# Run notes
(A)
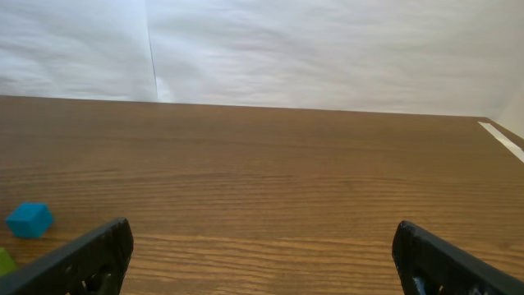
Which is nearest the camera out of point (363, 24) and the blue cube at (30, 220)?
the blue cube at (30, 220)
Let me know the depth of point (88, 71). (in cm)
59.4 centimeters
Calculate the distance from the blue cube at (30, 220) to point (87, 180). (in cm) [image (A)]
10.2 centimeters
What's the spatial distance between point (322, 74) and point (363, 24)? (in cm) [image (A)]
12.6 centimeters
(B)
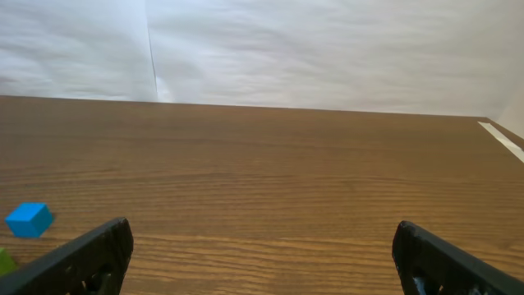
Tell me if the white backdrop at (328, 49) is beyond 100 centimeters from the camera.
no
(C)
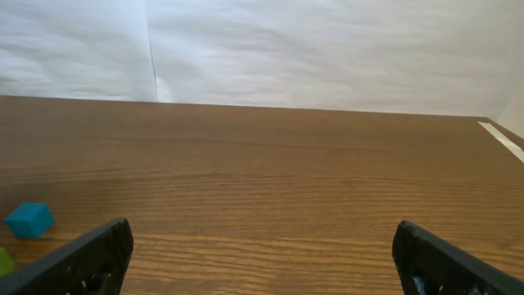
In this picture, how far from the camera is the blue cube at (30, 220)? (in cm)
28.7 centimeters
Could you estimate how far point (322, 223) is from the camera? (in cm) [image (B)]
33.7 centimeters
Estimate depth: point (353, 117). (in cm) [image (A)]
62.3 centimeters
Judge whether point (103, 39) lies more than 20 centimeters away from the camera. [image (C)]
yes
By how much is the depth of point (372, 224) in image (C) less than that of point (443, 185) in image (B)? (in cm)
8.1 centimeters
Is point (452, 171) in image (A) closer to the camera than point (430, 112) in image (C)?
yes
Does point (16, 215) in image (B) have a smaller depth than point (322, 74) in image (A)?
yes
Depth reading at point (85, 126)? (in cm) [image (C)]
51.7 centimeters
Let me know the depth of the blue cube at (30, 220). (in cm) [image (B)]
28.6 centimeters
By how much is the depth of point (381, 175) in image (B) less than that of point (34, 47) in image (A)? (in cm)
13.0 centimeters
